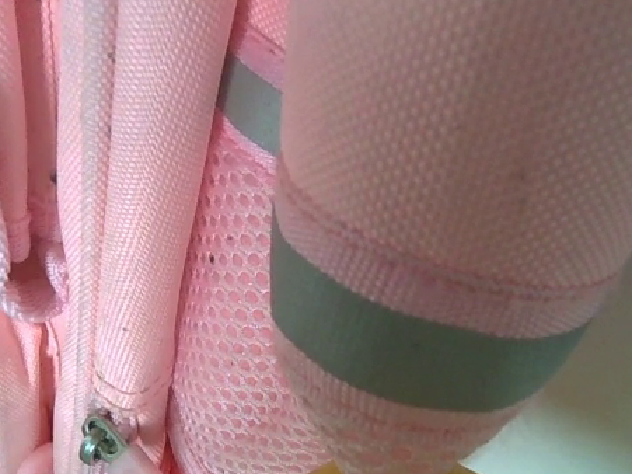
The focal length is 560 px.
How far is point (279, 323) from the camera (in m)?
0.068
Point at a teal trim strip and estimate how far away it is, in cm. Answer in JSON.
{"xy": [395, 356], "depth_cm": 6.2}
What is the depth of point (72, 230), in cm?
10.3
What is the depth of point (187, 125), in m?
0.088
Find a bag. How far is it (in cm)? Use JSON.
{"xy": [502, 105], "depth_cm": 5.2}
